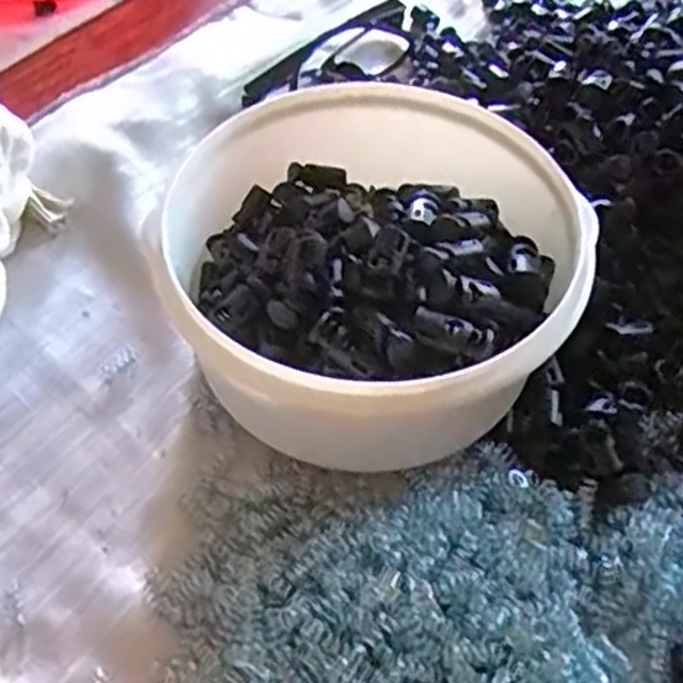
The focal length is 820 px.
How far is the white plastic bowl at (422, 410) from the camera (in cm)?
34.3
